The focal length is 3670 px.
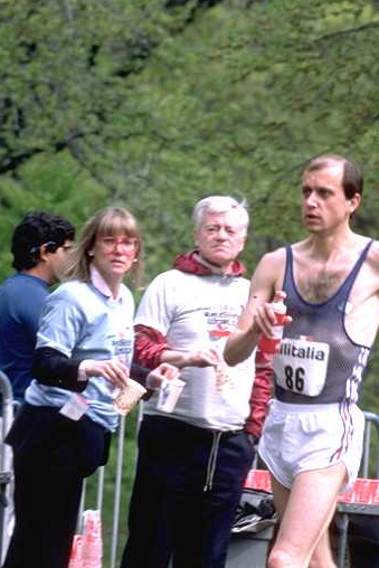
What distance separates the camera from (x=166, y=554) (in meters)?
16.4

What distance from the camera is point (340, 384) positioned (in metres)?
14.3

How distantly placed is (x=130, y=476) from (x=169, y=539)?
22238mm

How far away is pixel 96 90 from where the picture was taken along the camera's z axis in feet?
147

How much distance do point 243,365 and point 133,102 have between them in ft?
96.0

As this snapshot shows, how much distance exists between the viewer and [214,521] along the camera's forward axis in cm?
1638

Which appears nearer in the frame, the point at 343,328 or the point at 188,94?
the point at 343,328

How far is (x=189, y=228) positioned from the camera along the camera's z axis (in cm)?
4326

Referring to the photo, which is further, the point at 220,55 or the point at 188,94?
the point at 188,94

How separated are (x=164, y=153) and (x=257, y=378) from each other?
92.3ft

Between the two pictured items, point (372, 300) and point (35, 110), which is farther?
point (35, 110)

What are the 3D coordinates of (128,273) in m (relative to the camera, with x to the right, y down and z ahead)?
(-0.27, -0.05, 16.30)

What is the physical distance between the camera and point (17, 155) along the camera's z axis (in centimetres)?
4554

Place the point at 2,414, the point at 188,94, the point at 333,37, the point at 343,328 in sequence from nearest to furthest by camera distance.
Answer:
the point at 343,328 < the point at 2,414 < the point at 333,37 < the point at 188,94

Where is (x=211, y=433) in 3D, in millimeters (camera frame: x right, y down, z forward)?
(98, 655, 16102)

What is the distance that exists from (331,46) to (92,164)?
22.2 feet

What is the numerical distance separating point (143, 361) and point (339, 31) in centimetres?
2317

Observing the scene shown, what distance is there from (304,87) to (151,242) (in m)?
6.33

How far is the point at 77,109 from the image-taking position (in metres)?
44.2

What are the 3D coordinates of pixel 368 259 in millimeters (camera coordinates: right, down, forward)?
(707, -95, 14513)

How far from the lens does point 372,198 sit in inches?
1655

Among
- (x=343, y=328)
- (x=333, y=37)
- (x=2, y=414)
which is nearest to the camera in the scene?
(x=343, y=328)

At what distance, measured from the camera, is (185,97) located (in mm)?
46662
